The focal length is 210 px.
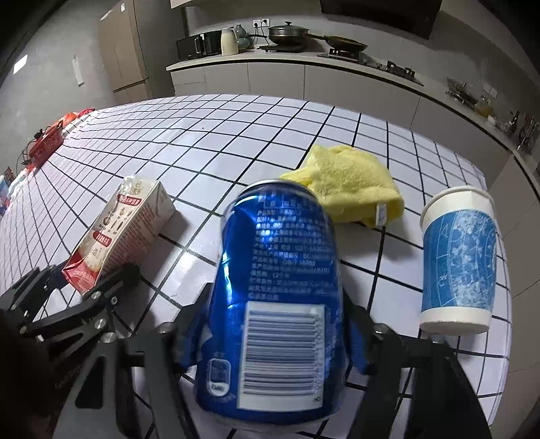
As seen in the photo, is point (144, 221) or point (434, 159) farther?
point (434, 159)

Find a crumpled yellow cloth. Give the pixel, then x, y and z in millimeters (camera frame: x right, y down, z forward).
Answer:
(351, 188), at (49, -27, 119)

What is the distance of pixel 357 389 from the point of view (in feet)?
0.292

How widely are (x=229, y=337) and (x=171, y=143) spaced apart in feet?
0.870

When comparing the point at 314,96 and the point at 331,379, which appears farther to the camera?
the point at 314,96

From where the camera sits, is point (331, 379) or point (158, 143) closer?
point (331, 379)

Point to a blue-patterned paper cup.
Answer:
(459, 256)

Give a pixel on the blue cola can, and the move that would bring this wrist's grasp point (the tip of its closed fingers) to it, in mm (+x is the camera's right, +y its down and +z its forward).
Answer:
[273, 298], offset (-1, -12, -54)

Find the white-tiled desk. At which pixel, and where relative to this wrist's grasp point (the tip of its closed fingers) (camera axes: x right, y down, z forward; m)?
(236, 134), offset (-0.047, -0.160, 0.108)

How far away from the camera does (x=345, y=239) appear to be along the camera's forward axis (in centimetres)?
14.7

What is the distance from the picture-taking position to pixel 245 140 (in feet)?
0.743

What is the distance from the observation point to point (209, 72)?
1.248 metres

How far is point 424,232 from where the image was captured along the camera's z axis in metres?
0.121

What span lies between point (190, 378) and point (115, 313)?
0.077 meters

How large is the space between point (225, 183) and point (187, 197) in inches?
1.49

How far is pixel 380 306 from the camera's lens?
11.8 cm

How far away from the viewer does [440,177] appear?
193 millimetres

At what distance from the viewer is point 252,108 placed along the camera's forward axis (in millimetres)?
286

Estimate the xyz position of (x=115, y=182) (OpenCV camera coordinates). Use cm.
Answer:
(-20.1, -6.4, 20.3)

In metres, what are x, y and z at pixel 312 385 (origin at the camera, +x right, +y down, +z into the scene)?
(0.014, 0.055, 0.059)

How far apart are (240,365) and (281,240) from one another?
0.052 metres
